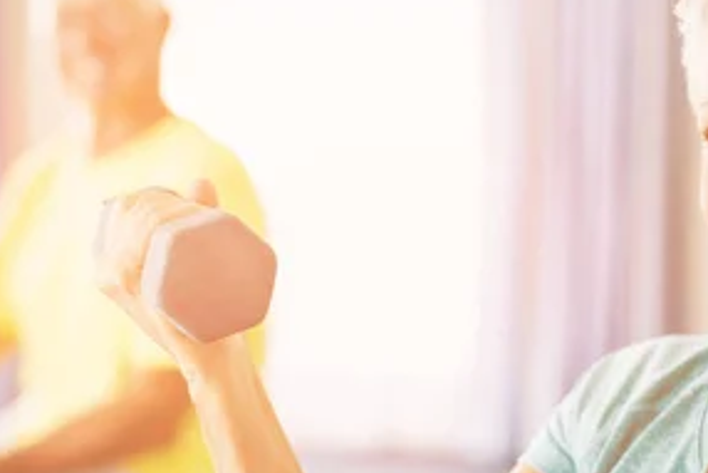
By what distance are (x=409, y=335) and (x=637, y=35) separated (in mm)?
630

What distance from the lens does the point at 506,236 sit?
1676mm

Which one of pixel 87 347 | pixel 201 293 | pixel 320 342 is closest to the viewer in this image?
pixel 201 293

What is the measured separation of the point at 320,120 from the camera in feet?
6.93

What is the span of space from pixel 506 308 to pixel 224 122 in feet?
2.27

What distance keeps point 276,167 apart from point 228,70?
173mm

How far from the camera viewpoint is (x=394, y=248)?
206 cm

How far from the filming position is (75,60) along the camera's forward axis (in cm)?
142

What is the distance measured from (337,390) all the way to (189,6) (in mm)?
652

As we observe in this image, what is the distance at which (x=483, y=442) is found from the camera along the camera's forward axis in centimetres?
171

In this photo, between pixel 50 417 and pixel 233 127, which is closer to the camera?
pixel 50 417

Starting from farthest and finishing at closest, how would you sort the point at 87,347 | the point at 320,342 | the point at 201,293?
1. the point at 320,342
2. the point at 87,347
3. the point at 201,293

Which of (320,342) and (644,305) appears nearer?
(644,305)

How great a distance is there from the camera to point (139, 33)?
1.42 m

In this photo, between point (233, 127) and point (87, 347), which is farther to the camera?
point (233, 127)

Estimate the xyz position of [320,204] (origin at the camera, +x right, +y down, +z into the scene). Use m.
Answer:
(-0.05, -0.05, 2.16)

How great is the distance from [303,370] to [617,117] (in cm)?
71

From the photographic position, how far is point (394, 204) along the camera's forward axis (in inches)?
82.8

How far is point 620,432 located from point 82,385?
26.7 inches

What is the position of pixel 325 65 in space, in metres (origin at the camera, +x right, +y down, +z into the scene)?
(-0.04, -0.27, 2.12)

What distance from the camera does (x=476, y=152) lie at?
75.4 inches

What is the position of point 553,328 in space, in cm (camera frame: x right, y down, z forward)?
(24, 11, 161)

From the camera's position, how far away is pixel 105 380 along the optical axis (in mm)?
1365
